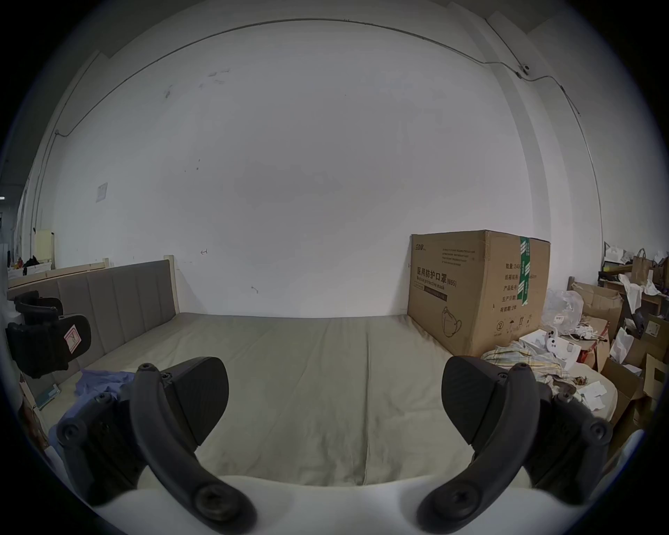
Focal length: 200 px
Checking: how far is pixel (415, 347) from my camera right now, in mm? Return JSON. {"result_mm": 754}
Order pixel (321, 332) and pixel (271, 253) by distance to the camera: which is closest? Return JSON. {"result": "pixel (321, 332)"}
Along the viewing direction, how far away is pixel (415, 229), in mm? Return JSON. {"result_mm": 1124}
From the camera, how far is pixel (239, 279), in mm? Return JSON. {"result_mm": 1075}
What depth does the camera see pixel (346, 217) at, in mm? Return JSON. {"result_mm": 1089}
